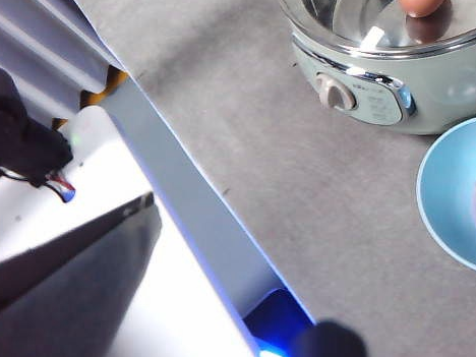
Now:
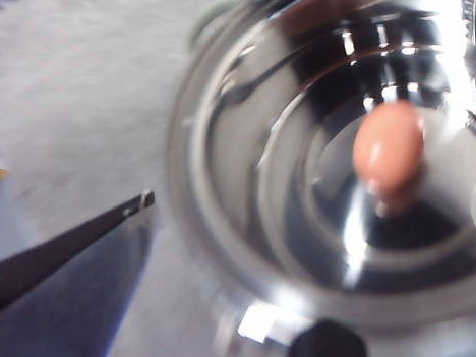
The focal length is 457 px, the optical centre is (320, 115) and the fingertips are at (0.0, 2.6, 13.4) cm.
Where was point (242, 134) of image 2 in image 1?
out of view
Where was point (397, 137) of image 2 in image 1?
out of view
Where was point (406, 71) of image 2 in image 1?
out of view
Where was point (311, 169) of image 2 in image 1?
[368, 16]
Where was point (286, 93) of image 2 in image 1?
out of view
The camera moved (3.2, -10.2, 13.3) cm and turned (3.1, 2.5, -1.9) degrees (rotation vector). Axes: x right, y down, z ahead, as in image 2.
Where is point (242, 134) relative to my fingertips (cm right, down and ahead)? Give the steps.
Same point in image 1: out of view, so can't triangulate
Estimated depth ≈ 28.4 cm
Right of the camera = (x - centre x) * depth / focal length = (242 - 320) * 28.4 / 457 = -4.8 cm
Down from the camera = (y - centre y) * depth / focal length = (134 - 115) * 28.4 / 457 = 1.2 cm
Offset = (right, down, depth) - fingertips = (-4.8, 1.2, 28.4) - (0.0, 2.6, 13.4) = (-4.8, -1.4, 15.0) cm
Between the fingers? no
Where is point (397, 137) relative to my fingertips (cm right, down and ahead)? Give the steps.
Same point in image 1: out of view, so can't triangulate
Estimated depth ≈ 27.5 cm
Right of the camera = (x - centre x) * depth / focal length = (397 - 320) * 27.5 / 457 = 4.6 cm
Down from the camera = (y - centre y) * depth / focal length = (137 - 115) * 27.5 / 457 = 1.3 cm
Offset = (right, down, depth) - fingertips = (4.6, 1.3, 27.5) - (0.0, 2.6, 13.4) = (4.6, -1.3, 14.1) cm
Between the fingers? no
